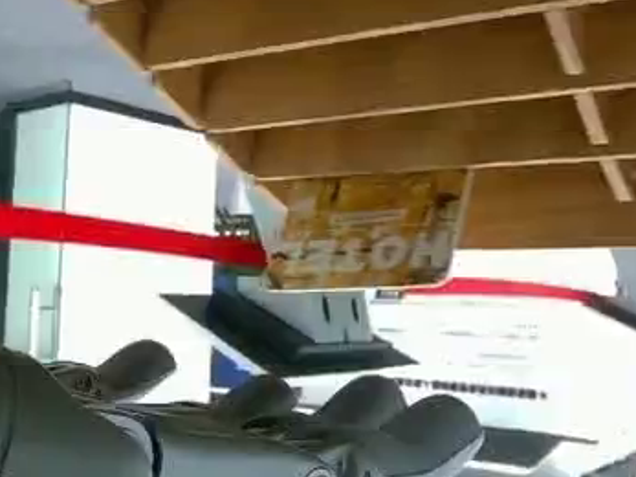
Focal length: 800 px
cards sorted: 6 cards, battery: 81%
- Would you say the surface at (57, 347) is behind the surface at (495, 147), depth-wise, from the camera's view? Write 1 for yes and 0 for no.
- 1
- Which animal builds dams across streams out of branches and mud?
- Beavers build dams out of branches and mud.
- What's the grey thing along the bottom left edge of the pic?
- Robot gripper fingers
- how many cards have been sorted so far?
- 6 cards
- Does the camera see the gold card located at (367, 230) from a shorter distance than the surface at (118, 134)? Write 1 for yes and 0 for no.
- 1
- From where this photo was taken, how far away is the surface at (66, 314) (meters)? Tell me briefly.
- Maybe 3.27 meters.
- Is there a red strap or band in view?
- Yes, a red band runs across the left side and shows again on the right.
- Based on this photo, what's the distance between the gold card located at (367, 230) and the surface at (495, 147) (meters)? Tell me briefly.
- It's about 0.04 meters.
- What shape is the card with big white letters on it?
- Rectangular with rounded corners
